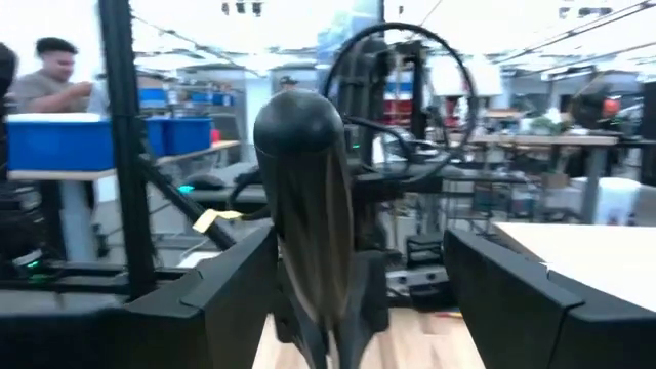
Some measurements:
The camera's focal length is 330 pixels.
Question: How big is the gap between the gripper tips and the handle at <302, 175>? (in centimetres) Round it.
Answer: 3 centimetres

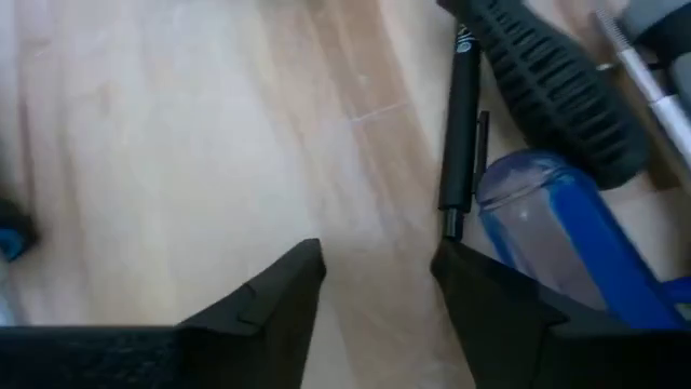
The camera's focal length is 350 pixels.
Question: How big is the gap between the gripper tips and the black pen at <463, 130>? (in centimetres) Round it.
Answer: 5 centimetres

